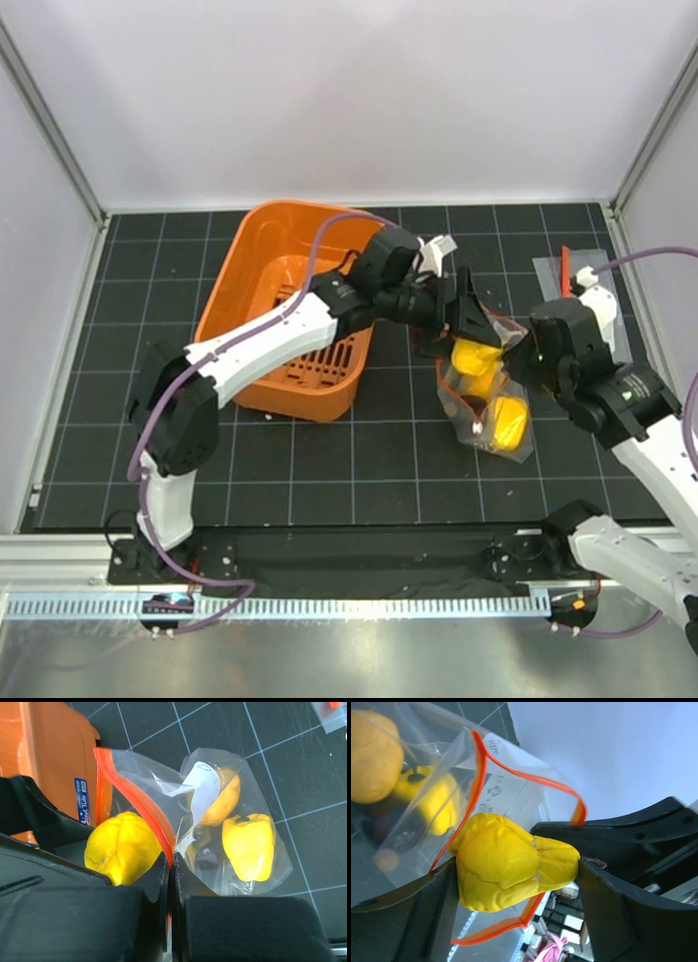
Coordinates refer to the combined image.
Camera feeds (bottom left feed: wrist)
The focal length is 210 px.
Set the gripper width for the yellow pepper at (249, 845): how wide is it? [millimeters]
Close to 68 millimeters.
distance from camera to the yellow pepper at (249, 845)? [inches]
About 11.6 inches from the camera.
